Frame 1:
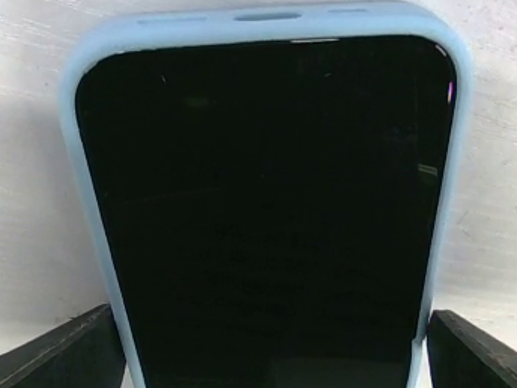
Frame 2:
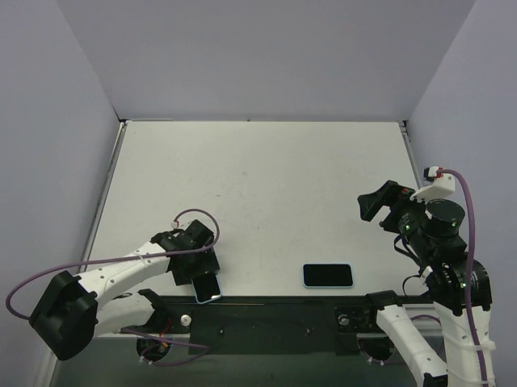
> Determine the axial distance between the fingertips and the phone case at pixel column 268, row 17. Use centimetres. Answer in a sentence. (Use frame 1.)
The approach depth from the fingertips to the phone case at pixel column 268, row 17 is about 1.5 cm.
